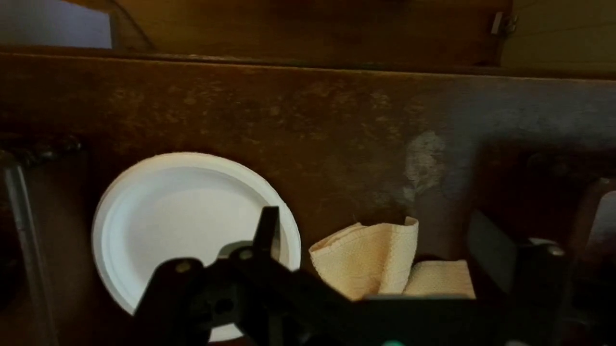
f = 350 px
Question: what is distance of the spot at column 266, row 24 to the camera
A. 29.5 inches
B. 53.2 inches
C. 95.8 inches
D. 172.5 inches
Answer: B.

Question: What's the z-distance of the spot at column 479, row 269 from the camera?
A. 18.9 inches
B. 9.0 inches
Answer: A.

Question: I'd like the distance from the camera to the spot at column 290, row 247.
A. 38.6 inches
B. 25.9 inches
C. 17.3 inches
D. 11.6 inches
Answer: C.

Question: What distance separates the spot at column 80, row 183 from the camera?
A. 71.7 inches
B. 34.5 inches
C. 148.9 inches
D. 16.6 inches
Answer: D.

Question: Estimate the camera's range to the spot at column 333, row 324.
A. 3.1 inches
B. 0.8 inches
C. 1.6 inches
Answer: A.

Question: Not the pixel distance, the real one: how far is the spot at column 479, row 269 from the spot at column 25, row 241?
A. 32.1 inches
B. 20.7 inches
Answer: B.

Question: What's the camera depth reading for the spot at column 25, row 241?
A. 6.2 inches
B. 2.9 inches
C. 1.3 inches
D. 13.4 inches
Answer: D.

